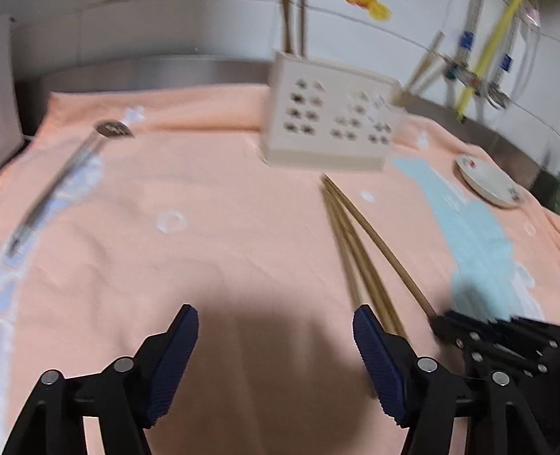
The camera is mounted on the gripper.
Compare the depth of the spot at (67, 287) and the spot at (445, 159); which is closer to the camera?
the spot at (67, 287)
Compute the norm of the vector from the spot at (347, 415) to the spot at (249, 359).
~2.9in
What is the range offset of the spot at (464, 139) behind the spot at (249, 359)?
~15.2in
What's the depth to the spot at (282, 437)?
~4.9in
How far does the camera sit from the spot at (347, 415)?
~5.5in
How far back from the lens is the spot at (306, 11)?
~13.7in
